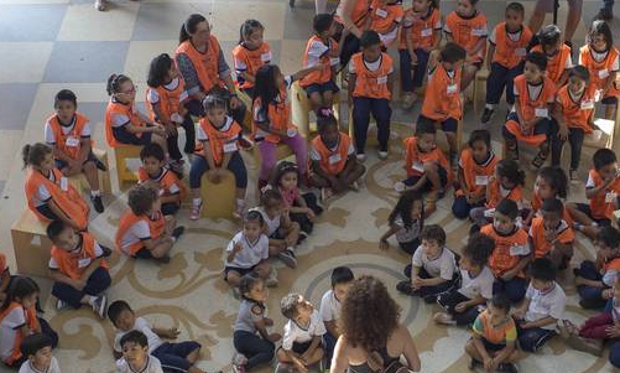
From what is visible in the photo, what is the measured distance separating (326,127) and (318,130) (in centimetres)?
21

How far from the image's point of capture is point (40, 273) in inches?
314

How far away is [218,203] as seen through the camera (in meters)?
8.39

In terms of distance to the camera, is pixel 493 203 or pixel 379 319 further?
pixel 493 203

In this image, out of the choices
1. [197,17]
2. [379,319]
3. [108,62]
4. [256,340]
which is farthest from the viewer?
[108,62]

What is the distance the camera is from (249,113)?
878 cm

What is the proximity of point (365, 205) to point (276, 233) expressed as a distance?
0.81m

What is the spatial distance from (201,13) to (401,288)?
396 centimetres

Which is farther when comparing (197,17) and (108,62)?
(108,62)

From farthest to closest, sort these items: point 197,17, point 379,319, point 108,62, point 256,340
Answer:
point 108,62, point 197,17, point 256,340, point 379,319

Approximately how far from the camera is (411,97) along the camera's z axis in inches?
376

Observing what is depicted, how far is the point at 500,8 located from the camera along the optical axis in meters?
10.7

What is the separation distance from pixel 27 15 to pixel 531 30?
4.38m

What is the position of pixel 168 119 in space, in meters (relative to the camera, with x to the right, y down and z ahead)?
(-0.98, -0.47, 8.64)

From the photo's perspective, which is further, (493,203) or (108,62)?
(108,62)

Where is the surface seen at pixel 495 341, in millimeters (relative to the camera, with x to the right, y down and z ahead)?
(1068, 888, 7159)

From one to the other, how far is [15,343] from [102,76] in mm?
3255

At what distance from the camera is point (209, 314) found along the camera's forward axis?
7676mm

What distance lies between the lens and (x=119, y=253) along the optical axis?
8.16 meters

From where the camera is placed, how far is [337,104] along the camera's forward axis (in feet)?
30.0

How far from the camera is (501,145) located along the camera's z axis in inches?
356

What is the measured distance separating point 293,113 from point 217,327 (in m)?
2.10

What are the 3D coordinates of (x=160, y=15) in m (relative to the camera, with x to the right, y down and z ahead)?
(-1.29, -1.48, 10.72)
